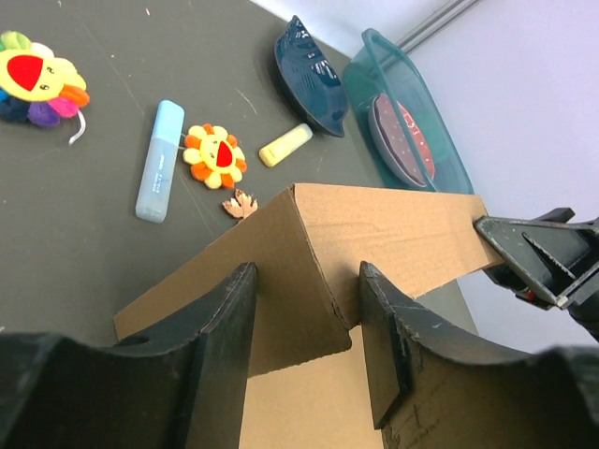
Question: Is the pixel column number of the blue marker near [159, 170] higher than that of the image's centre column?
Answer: no

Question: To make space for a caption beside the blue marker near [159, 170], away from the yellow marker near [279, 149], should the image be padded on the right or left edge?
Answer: left

